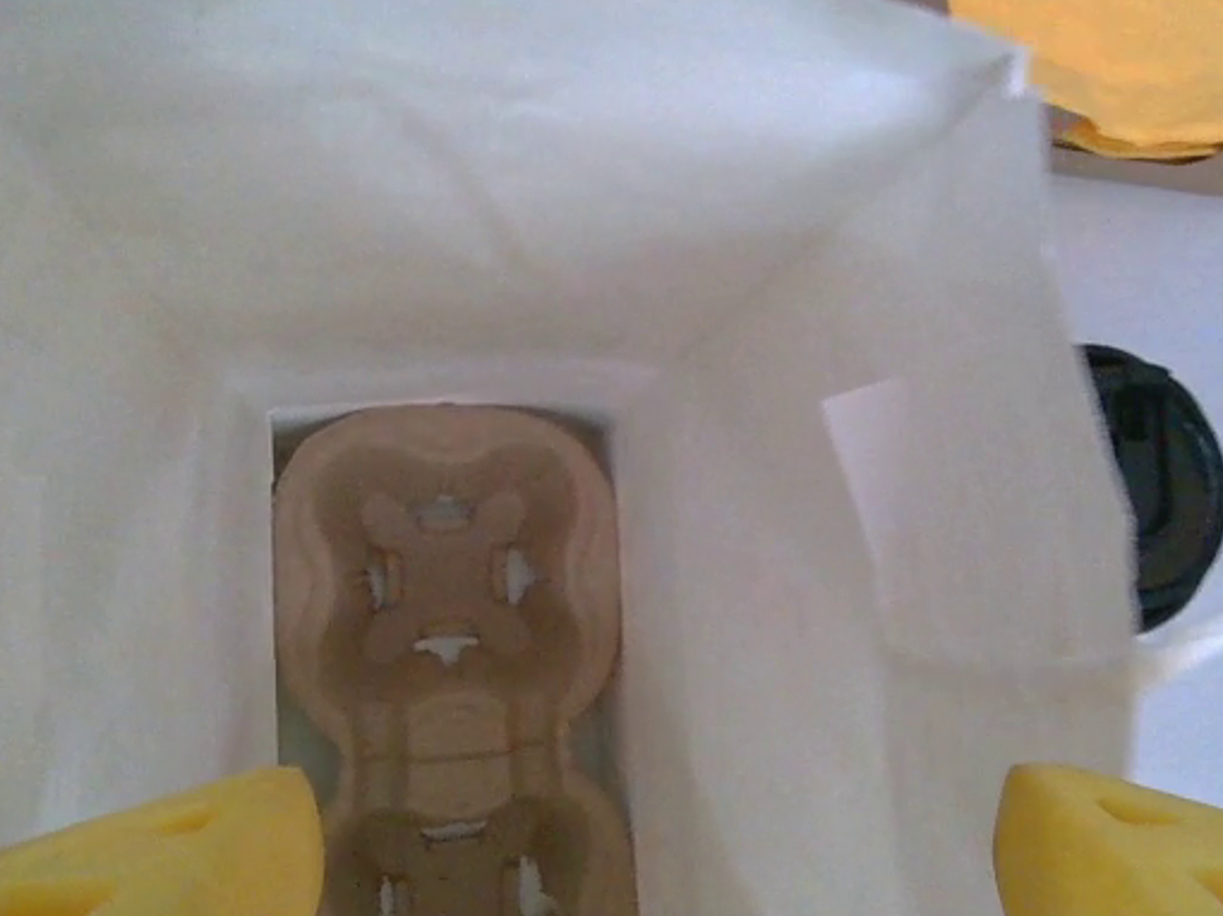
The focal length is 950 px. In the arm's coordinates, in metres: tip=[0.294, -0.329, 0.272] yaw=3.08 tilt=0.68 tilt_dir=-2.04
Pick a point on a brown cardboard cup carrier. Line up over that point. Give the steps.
Brown cardboard cup carrier: pixel (452, 684)
Going straight down, the gripper lands at: (449, 685)
Offset right in the picture ≈ 0.002 m
Offset up in the picture ≈ 0.000 m
Picture right, in the arm's axes = (cos(yaw), sin(yaw)) = (cos(3.08), sin(3.08)) = (-0.998, 0.062)
Picture up, in the arm's axes = (-sin(yaw), cos(yaw)) = (-0.062, -0.998)
Move = offset right · picture right + offset up · picture up = 0.002 · (-0.998, 0.062) + 0.000 · (-0.062, -0.998) = (-0.002, 0.000) m
Target = tip + move = (0.294, -0.329) + (-0.002, 0.000) = (0.292, -0.329) m
Distance to move = √((-0.002)² + 0.000²) = 0.002 m
Already lined up (within 0.02 m)? 0.002 < 0.02, so yes
